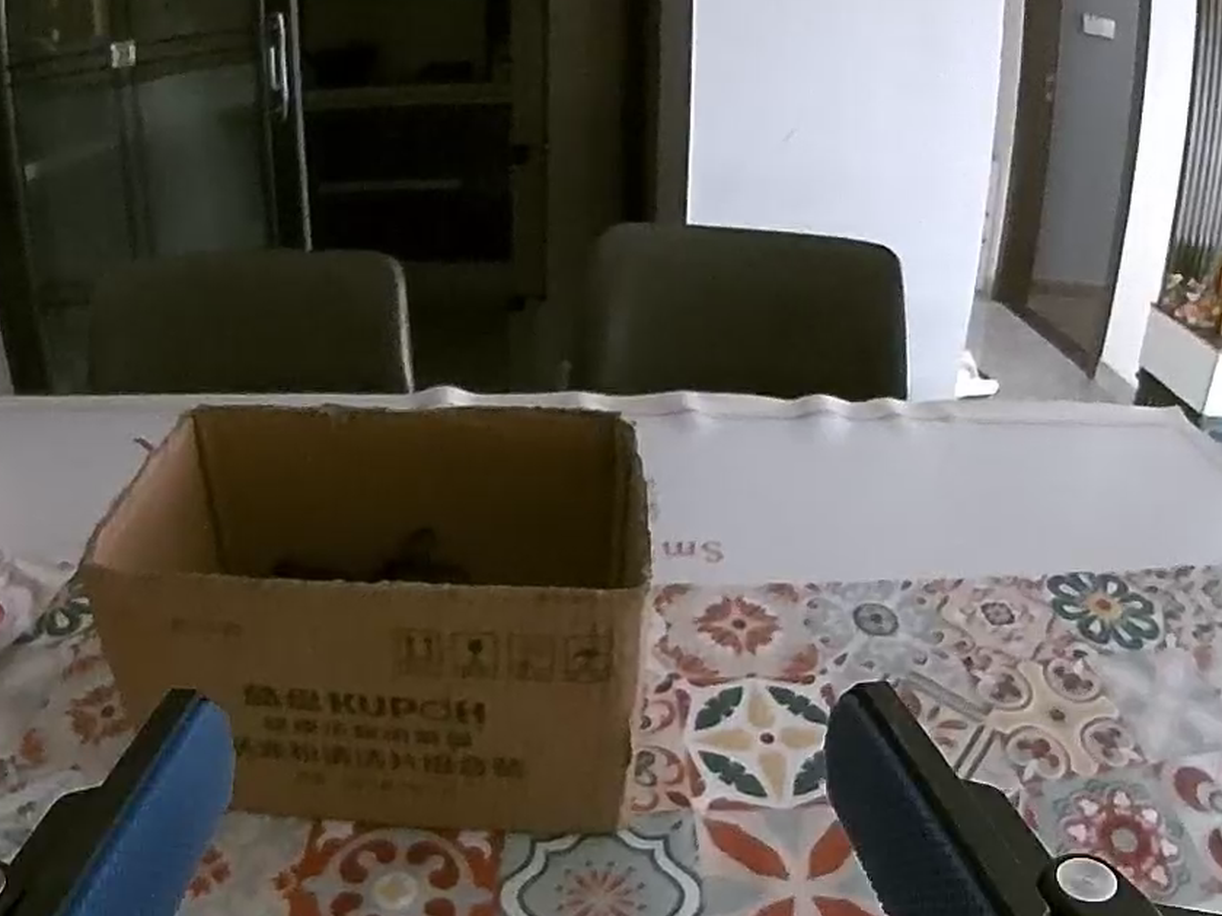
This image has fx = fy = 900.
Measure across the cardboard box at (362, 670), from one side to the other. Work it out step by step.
Real span ≈ 20.5 cm
Edges: (356, 818), (374, 409)
Apparent span = √((374 - 356)² + (818 - 409)²) = 409 px
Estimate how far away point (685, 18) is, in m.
1.402
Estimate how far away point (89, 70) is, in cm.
157.1
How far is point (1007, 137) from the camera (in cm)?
321.4
